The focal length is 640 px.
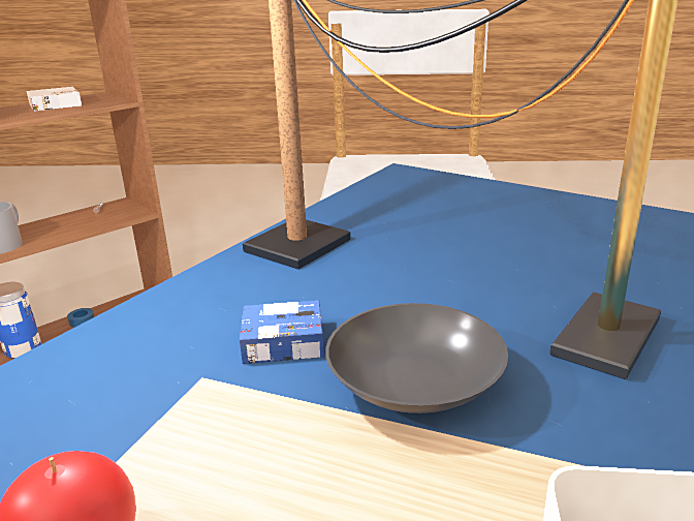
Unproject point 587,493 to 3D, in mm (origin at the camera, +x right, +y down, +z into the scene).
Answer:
(159, 154, 415)

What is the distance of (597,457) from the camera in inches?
19.34

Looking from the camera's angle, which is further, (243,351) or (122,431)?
(243,351)

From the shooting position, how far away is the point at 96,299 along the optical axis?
208.2cm

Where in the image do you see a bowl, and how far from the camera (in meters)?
(416, 357), 0.617 meters

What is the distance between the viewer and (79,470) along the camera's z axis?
402 millimetres

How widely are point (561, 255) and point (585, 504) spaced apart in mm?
451

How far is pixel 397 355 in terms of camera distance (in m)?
0.62

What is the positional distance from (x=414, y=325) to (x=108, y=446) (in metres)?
0.30

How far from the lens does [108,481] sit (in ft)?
1.33

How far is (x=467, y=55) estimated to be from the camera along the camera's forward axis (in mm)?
1698

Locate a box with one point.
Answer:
(281, 332)

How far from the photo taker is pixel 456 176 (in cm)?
112.6

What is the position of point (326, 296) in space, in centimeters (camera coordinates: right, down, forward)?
(-2.3, 4.2, 74.4)

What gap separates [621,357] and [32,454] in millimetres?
516

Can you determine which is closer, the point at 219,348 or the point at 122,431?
the point at 122,431

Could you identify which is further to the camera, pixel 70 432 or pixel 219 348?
pixel 219 348

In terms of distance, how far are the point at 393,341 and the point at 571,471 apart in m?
0.25

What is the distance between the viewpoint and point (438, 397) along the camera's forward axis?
560 mm
